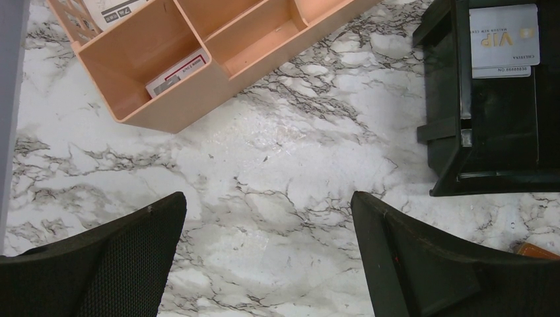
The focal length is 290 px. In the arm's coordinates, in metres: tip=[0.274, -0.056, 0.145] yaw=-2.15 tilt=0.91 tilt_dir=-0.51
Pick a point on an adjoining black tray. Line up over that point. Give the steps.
Adjoining black tray: pixel (490, 131)
Where the gripper would land: (285, 184)
Offset right in the picture ≈ 0.194 m
Offset up in the picture ≈ 0.049 m
Picture right, in the arm's axes = (cos(yaw), sin(yaw)) = (cos(-2.15), sin(-2.15)) = (-0.547, -0.837)
Picture up, in the arm's axes = (-sin(yaw), cos(yaw)) = (0.837, -0.547)
Move = offset right × picture right + offset up × picture up = 0.194 × (-0.547, -0.837) + 0.049 × (0.837, -0.547) = (-0.065, -0.189) m
Goal = tip + move = (0.274, -0.056) + (-0.065, -0.189) = (0.209, -0.245) m
Distance to move = √((-0.065)² + (-0.189)²) = 0.200 m
Already lined up (within 0.02 m)? 0.200 ≥ 0.02, so no
